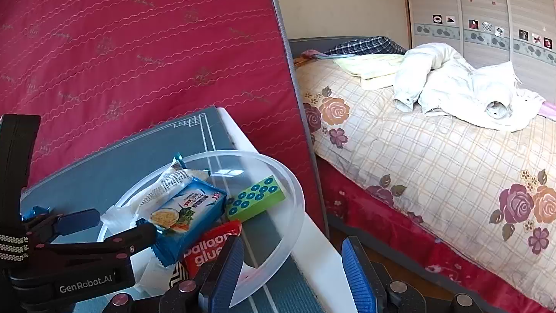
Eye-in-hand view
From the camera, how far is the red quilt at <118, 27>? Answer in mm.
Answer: 490 millimetres.
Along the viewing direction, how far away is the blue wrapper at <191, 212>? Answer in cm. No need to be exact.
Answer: 20 centimetres.
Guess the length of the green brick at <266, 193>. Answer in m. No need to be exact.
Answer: 0.06 metres.
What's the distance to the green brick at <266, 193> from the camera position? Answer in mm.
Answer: 231 millimetres.
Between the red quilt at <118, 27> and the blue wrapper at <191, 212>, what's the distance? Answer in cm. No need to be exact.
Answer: 76 centimetres.
